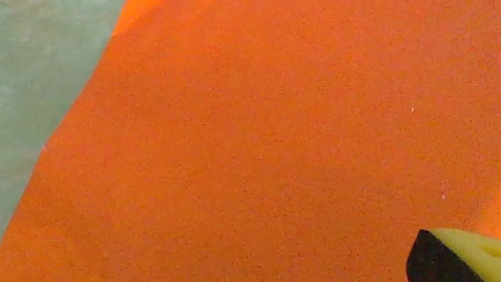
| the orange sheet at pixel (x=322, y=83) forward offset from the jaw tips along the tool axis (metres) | 0.12 |
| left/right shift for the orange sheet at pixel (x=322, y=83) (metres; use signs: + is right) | 0.06 |
